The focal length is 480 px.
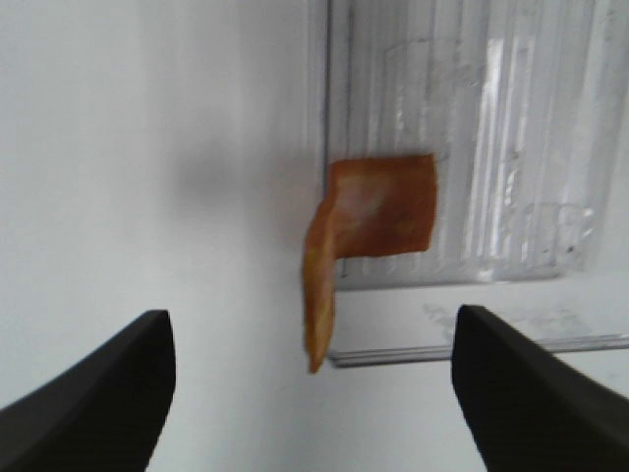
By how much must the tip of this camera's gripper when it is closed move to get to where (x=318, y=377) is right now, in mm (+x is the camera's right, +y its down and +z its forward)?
(3, 45, 110)

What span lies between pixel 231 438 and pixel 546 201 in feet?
0.601

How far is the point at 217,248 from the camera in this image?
21.0 cm

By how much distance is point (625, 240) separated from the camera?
0.232 metres

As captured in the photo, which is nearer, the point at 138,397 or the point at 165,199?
the point at 138,397

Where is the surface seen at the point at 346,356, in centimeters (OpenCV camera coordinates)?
(1.6, 6.7, 23.0)

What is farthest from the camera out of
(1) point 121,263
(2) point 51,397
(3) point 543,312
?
(3) point 543,312

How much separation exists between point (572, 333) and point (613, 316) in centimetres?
2.2

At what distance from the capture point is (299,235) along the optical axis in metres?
0.213

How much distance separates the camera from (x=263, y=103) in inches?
7.78

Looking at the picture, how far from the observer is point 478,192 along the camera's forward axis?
217mm

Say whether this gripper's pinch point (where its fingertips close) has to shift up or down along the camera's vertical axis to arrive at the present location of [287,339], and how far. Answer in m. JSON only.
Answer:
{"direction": "down", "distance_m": 0.026}

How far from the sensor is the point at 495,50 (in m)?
0.202

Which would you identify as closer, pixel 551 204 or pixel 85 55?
pixel 85 55

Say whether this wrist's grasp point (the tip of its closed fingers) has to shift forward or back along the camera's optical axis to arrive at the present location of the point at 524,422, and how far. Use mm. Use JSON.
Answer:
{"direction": "back", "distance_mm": 33}

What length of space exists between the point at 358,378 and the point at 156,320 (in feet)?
0.483

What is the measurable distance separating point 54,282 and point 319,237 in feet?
0.446

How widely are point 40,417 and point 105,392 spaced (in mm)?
12

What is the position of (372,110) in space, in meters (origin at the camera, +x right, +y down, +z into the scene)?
(0.025, -0.044, 0.203)

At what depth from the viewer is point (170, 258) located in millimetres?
209

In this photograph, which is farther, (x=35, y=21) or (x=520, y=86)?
(x=520, y=86)

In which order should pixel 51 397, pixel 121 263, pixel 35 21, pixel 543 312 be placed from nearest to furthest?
1. pixel 51 397
2. pixel 35 21
3. pixel 121 263
4. pixel 543 312

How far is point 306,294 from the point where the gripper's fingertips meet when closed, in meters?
0.013

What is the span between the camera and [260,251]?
213mm

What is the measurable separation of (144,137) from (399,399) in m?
0.169

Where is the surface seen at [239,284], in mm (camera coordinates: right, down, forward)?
(-33, 31, 215)

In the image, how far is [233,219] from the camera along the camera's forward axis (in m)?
0.208
